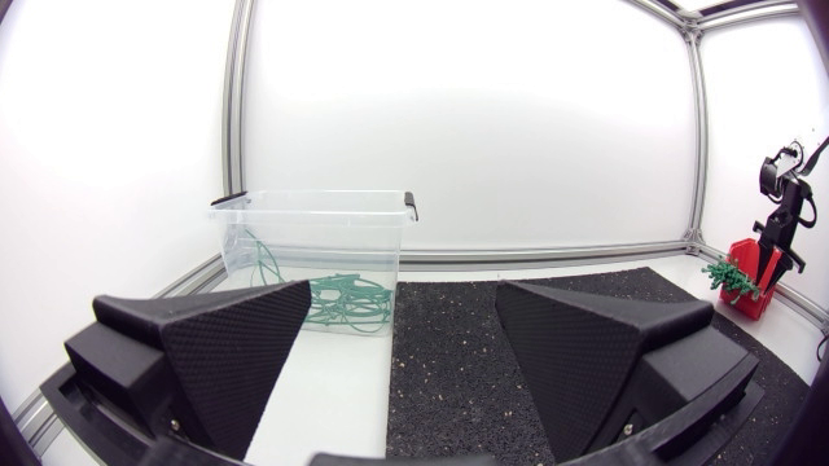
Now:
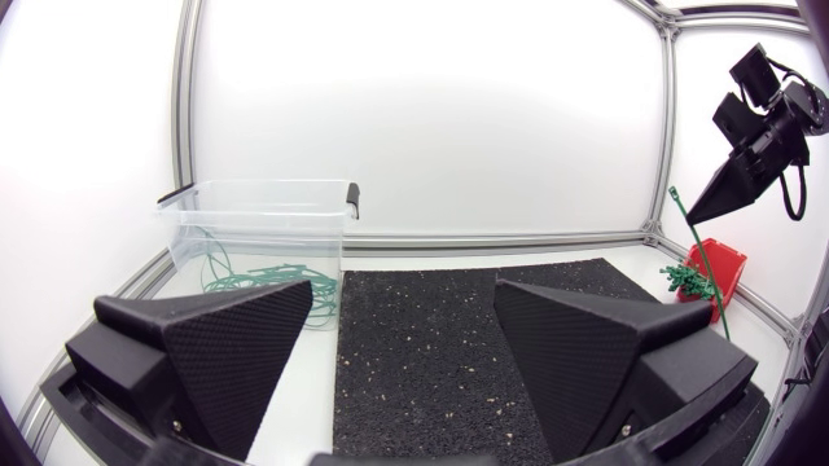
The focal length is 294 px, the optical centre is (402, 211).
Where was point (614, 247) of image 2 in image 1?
[658, 258]
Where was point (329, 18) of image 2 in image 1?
[375, 38]
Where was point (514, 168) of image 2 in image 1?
[560, 180]
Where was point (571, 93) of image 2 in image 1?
[609, 104]
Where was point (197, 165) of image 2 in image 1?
[248, 173]
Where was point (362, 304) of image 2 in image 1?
[415, 312]
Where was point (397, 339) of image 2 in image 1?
[452, 343]
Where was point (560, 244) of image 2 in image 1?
[606, 255]
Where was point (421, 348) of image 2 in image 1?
[477, 351]
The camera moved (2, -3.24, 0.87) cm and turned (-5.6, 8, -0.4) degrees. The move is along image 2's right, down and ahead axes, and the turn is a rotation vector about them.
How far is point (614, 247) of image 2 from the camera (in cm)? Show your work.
Same point in image 1: (658, 258)
Lens distortion: too large to triangulate
Estimated depth ≈ 69.5 cm
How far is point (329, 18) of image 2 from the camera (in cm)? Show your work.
Same point in image 1: (375, 38)
Lens distortion: too large to triangulate
Estimated depth ≈ 49.0 cm
